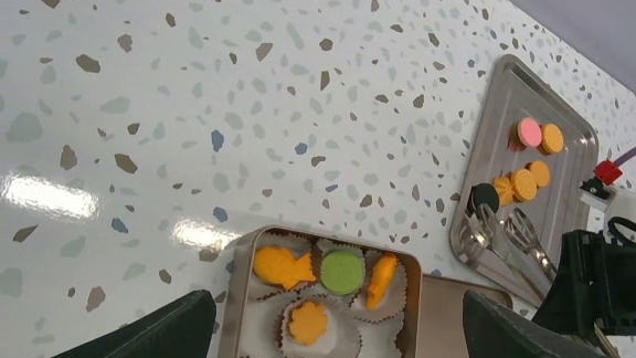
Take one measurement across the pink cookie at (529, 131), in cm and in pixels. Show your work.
Actual size ~ 4.5 cm
Endpoints: (529, 117), (529, 146)
Size in pixels = 146 - 117 = 29 px
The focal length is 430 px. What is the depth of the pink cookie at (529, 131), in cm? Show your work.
Depth = focal length * actual size / size in pixels = 430 * 4.5 / 29 = 66.7 cm
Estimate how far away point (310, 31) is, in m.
0.492
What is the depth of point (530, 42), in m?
0.704
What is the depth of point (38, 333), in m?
0.329
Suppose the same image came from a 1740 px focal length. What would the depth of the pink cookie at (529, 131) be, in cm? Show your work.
Depth = focal length * actual size / size in pixels = 1740 * 4.5 / 29 = 270.0 cm
